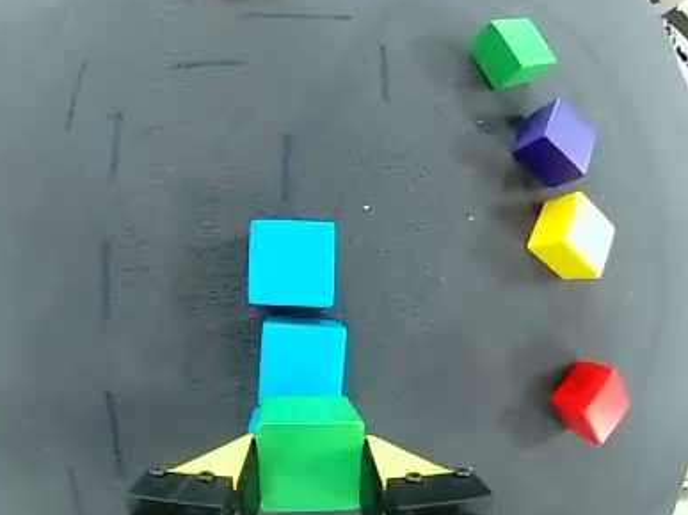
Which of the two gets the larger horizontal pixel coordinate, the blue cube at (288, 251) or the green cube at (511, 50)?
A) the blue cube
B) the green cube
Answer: B
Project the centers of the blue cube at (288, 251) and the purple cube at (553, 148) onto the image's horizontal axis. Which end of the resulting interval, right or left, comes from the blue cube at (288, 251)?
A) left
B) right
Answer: A
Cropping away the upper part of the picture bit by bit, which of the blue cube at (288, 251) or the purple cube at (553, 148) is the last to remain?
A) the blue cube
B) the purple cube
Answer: A
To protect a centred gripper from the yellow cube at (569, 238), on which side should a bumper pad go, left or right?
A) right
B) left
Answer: A
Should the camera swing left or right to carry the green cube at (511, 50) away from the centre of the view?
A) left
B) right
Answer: A
